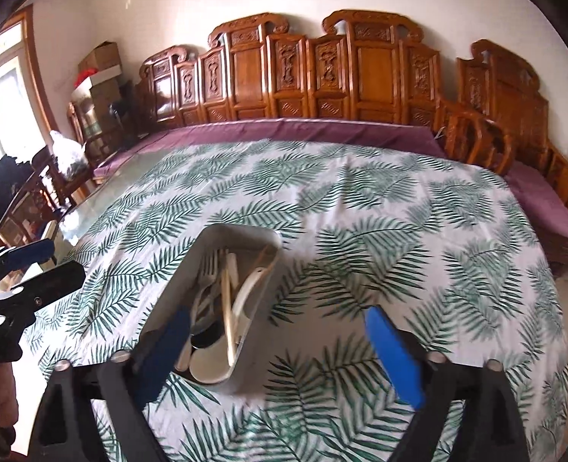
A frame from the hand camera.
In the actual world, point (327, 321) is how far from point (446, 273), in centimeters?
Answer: 19.4 cm
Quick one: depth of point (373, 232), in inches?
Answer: 13.9 in
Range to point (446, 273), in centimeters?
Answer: 27.9 cm
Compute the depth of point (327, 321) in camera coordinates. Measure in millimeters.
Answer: 258 mm
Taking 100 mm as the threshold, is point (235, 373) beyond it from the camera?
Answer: yes
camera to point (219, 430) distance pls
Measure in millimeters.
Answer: 171 mm
